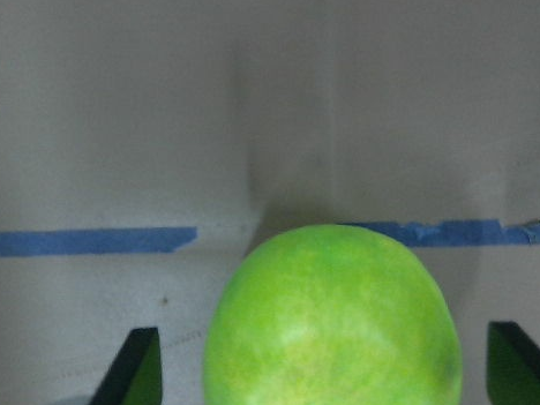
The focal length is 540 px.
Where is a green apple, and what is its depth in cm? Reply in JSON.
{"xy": [332, 328], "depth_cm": 13.6}
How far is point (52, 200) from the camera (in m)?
0.20
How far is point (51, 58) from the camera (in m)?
0.19
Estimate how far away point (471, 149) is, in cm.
18.9
